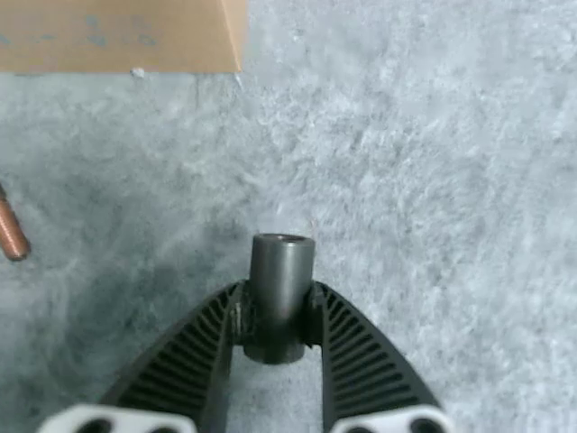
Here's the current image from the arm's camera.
The Euclidean distance from the sleeve at (280, 265) to pixel (368, 158) measures 8 centimetres.
Checking the sleeve at (280, 265) against pixel (388, 296), the one with less depth is the sleeve at (280, 265).
Looking through the camera, pixel (428, 81) is about 19 centimetres away.
